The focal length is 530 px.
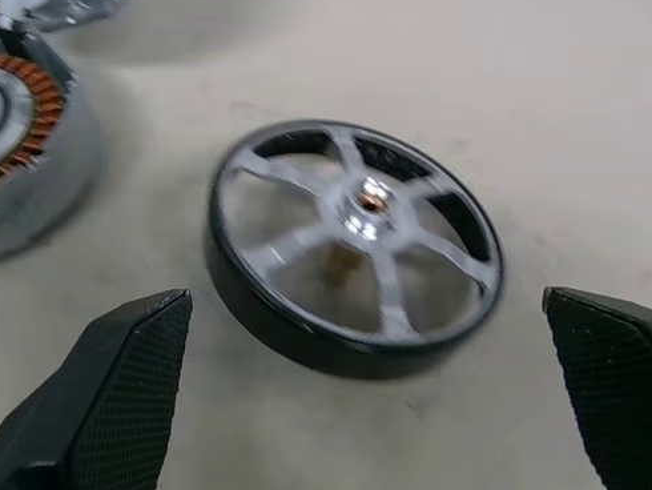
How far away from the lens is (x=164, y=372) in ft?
0.280

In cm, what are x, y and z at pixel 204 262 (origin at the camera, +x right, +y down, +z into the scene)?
(-3.5, 0.5, 15.0)

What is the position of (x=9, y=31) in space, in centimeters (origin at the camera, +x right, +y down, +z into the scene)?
(-10.5, -7.1, 16.9)

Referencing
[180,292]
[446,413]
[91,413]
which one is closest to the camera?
[91,413]

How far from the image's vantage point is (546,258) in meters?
0.163

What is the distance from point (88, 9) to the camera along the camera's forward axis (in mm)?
168

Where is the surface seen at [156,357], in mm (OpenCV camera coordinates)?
(-27, 18, 82)

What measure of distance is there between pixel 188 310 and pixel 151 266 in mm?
50

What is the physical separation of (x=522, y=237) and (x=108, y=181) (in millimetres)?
131

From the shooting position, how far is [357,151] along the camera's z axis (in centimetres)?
15.5

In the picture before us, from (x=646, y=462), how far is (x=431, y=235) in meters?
0.076

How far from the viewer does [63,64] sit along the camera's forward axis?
16.3cm

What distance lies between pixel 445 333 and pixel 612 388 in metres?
0.043

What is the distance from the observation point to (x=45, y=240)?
151mm

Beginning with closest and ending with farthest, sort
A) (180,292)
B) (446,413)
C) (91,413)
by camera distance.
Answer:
(91,413), (180,292), (446,413)

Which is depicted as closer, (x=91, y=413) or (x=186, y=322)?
(x=91, y=413)

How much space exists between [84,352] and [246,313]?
5.2 cm

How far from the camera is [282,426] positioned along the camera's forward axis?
0.128 metres

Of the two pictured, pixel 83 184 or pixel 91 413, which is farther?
pixel 83 184

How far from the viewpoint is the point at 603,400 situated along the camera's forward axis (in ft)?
0.277

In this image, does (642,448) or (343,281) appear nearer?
(642,448)

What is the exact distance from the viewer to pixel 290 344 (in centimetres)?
11.8

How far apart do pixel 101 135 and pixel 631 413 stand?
166mm
